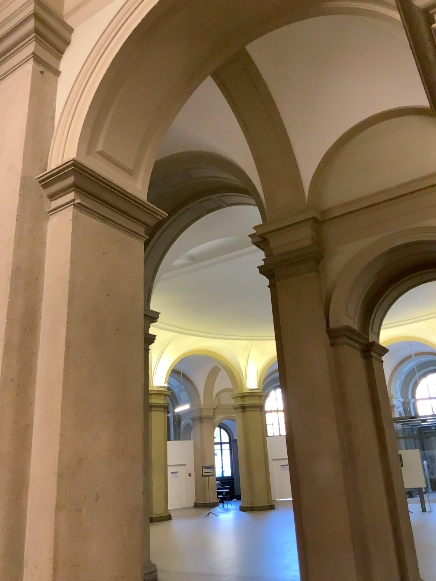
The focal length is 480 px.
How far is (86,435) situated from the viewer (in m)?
2.19

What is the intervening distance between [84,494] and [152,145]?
198 centimetres

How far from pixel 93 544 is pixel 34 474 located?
1.29ft

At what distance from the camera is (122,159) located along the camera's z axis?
283 centimetres

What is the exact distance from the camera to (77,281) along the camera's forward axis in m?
2.38

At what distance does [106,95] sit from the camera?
2.68 meters

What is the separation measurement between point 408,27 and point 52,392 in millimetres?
2067

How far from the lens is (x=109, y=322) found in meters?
2.49

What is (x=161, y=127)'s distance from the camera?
119 inches

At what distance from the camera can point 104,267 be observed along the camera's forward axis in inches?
100

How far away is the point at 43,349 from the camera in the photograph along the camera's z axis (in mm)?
2232

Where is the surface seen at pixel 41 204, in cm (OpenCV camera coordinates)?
(-90, -41, 247)

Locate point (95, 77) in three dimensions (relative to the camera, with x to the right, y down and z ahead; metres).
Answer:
(-0.65, -1.11, 2.59)

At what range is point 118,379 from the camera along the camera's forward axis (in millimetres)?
2441

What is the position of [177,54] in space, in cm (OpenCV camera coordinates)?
(-23, -133, 279)

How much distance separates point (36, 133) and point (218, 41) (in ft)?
3.83

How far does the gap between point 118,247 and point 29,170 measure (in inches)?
23.8
